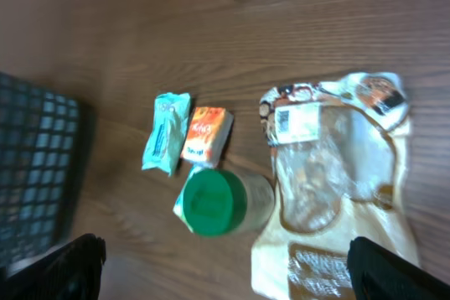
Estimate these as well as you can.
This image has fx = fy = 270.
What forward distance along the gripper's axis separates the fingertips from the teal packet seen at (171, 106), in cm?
Approximately 32.5 cm.

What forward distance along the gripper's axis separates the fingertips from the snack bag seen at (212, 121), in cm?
Approximately 25.6 cm.

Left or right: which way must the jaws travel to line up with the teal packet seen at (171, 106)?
Left.

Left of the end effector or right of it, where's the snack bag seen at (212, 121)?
Left.

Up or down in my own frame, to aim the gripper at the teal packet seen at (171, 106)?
Down.

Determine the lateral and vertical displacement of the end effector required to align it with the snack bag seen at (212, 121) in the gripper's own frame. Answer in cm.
2.6 cm left and 3.9 cm down.

